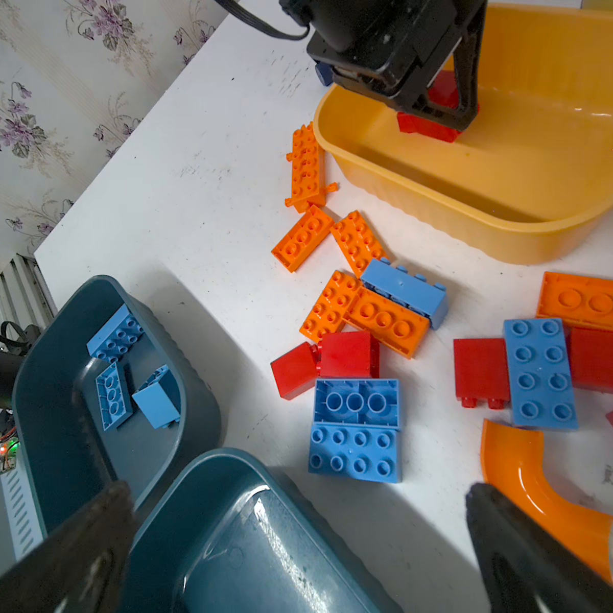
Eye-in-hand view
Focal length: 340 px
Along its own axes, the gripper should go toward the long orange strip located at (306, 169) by 1.6 cm to the right and 4.1 cm up.
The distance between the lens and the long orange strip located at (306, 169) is 36.8 cm.
